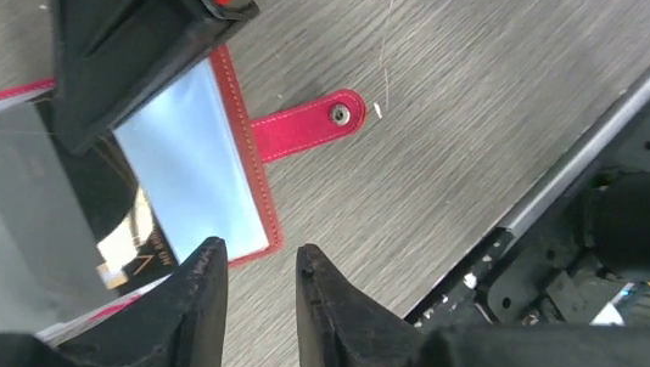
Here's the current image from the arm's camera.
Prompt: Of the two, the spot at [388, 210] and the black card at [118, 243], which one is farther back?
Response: the spot at [388, 210]

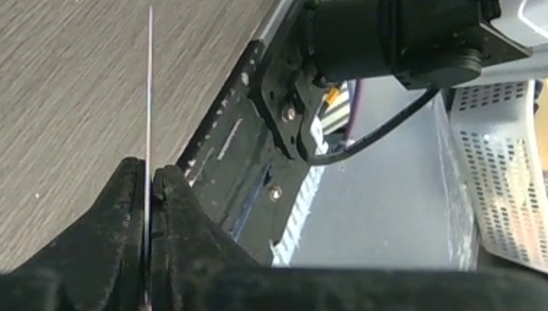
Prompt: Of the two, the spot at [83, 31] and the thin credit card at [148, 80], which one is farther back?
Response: the thin credit card at [148, 80]

